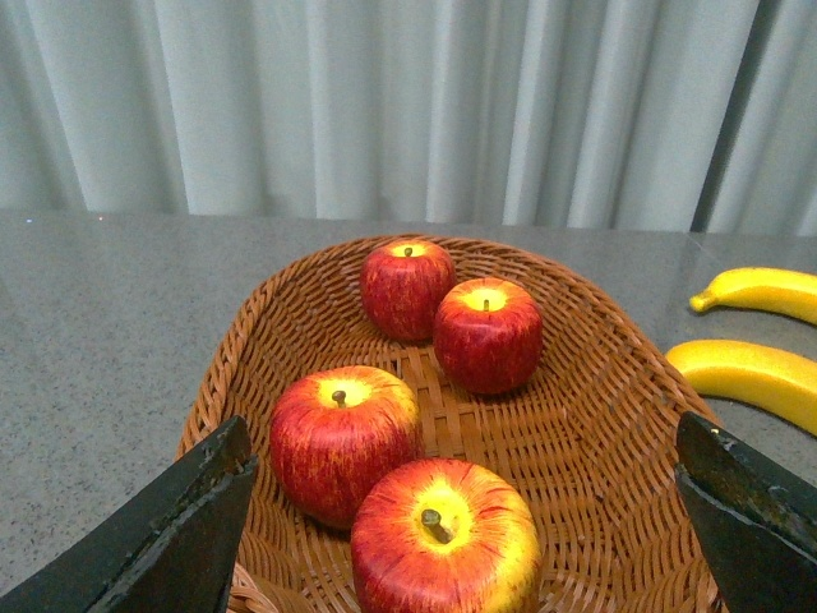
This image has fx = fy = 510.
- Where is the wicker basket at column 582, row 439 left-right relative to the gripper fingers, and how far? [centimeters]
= 9.3 to the right
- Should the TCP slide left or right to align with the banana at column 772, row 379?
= right
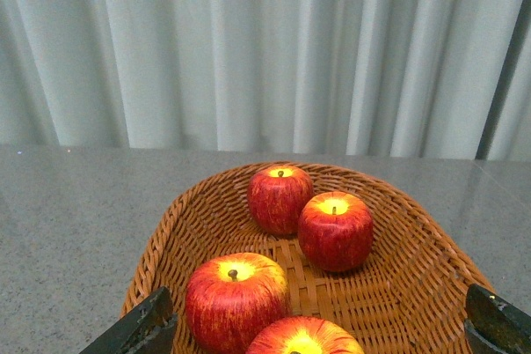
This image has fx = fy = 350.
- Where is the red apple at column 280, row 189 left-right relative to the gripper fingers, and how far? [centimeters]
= 0.9 to the left
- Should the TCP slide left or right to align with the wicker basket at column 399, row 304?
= right
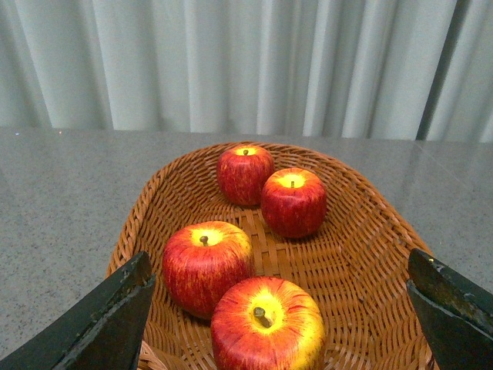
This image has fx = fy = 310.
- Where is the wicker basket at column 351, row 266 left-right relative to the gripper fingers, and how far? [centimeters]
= 9.3 to the right
